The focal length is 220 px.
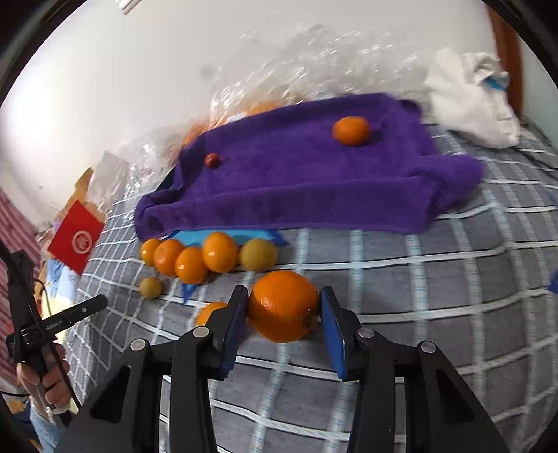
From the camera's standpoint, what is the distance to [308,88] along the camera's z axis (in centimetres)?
29.9

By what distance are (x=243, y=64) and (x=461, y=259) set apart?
469 mm

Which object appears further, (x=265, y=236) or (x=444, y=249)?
(x=265, y=236)

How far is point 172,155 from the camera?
370 millimetres

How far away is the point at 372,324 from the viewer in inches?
4.47

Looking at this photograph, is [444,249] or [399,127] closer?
[444,249]

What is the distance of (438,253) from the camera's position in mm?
121

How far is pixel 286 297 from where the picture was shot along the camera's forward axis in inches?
3.99

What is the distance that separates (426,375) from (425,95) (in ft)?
1.30

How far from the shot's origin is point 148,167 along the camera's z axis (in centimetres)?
37.9

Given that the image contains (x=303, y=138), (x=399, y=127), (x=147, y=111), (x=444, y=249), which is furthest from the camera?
(x=147, y=111)

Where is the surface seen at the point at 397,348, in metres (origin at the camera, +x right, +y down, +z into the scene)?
(0.045, 0.044, 0.068)

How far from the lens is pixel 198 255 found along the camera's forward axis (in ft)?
0.57

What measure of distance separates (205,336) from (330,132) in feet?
0.88

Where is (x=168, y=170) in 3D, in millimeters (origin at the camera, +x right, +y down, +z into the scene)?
(-230, -134, 369)

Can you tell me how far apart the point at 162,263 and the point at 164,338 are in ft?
0.24

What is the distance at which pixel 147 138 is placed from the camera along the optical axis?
1.227 feet
